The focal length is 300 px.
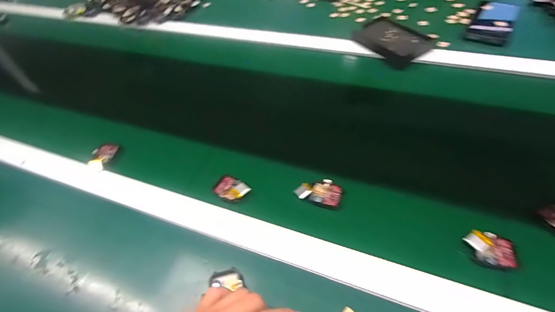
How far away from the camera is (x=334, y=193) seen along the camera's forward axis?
41.0 cm

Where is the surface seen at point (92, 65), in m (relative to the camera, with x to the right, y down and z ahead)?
(-0.708, -0.347, 1.156)

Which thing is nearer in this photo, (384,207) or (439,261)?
(439,261)

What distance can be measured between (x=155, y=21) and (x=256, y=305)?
75.8 cm

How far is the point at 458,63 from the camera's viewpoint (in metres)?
0.554

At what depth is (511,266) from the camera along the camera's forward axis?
0.333m

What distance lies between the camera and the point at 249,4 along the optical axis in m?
0.817

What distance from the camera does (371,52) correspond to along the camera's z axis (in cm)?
59.6

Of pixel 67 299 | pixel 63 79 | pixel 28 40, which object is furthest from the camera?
pixel 63 79

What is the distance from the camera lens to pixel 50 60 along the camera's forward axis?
1062mm

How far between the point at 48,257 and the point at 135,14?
2.105ft

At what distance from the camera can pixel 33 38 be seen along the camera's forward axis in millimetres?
985

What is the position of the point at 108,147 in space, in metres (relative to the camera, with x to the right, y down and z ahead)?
(-0.285, -0.014, 0.509)

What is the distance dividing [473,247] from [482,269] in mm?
28

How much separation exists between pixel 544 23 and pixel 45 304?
96.3 cm

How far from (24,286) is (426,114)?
2.502ft

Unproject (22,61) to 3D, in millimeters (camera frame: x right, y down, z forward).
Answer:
(-895, -330, 1054)

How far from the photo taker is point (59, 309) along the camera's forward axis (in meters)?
0.363

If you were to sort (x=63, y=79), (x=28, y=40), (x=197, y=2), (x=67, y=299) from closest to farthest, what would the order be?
(x=67, y=299) → (x=197, y=2) → (x=28, y=40) → (x=63, y=79)

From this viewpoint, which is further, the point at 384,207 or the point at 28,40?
the point at 28,40

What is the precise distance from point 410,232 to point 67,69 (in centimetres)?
124.8

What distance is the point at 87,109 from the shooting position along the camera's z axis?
1.266 m

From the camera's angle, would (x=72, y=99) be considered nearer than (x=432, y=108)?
No
